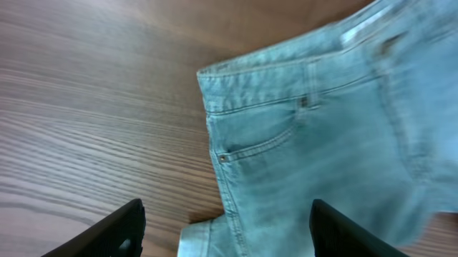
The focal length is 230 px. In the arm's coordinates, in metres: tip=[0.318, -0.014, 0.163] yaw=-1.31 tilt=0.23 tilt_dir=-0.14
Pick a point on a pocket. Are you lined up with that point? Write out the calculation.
Pocket: pixel (248, 130)
Where the gripper would land: (214, 123)
Gap right in the picture ~ 0.038 m
Gap up in the picture ~ -0.009 m
Picture right, in the arm's axes = (cos(yaw), sin(yaw)) = (cos(-1.31), sin(-1.31)) = (0.258, -0.966)
Picture up, in the arm's axes = (-sin(yaw), cos(yaw)) = (0.966, 0.258)
Move = gap right * picture right + gap up * picture up = 0.038 * (0.258, -0.966) + (-0.009) * (0.966, 0.258) = (0.001, -0.039) m
New position = tip + move = (0.318, -0.014) + (0.001, -0.039) = (0.319, -0.053) m
Distance to move = sqrt(0.001**2 + (-0.039)**2) = 0.039 m
Lined up (within 0.02 m)? 0.039 >= 0.02, so no
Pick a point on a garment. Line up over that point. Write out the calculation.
Garment: pixel (331, 106)
Where the gripper would land: (214, 123)
Gap right in the picture ~ 0.132 m
Gap up in the picture ~ 0.019 m
Picture right, in the arm's axes = (cos(yaw), sin(yaw)) = (cos(-1.31), sin(-1.31)) = (0.258, -0.966)
Picture up, in the arm's axes = (-sin(yaw), cos(yaw)) = (0.966, 0.258)
Move = gap right * picture right + gap up * picture up = 0.132 * (0.258, -0.966) + 0.019 * (0.966, 0.258) = (0.052, -0.123) m
New position = tip + move = (0.318, -0.014) + (0.052, -0.123) = (0.370, -0.137) m
Distance to move = sqrt(0.052**2 + (-0.123)**2) = 0.134 m
Lined up already (within 0.02 m)? 0.134 >= 0.02, so no
